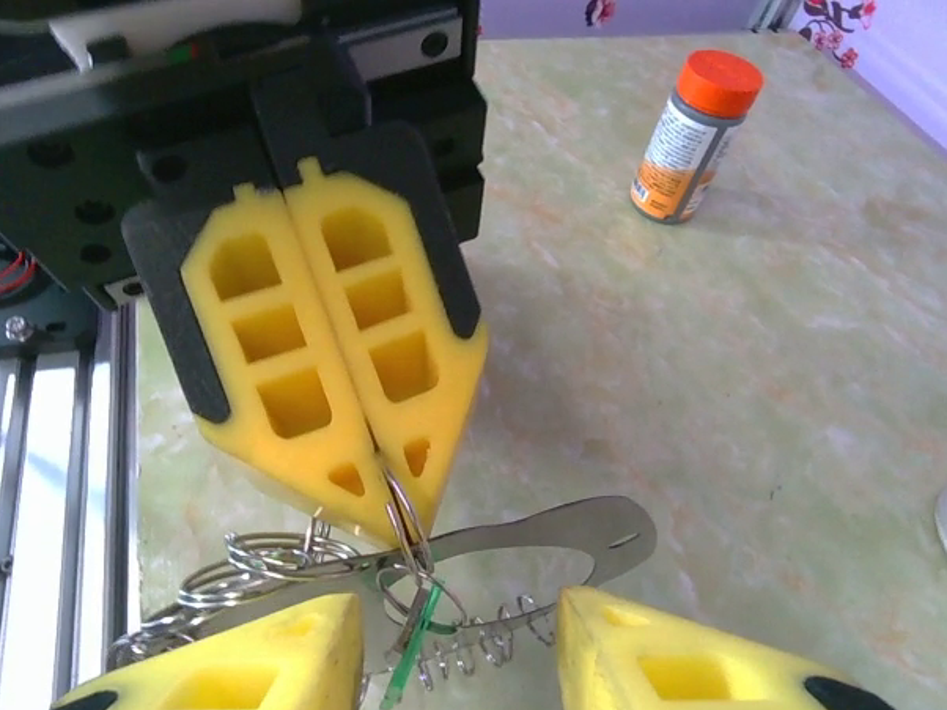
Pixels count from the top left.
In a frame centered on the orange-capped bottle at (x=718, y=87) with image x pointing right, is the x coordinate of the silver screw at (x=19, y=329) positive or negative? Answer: negative
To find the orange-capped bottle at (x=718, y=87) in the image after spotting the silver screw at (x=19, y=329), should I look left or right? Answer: right
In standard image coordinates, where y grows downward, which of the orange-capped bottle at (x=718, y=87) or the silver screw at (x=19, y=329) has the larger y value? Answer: the silver screw
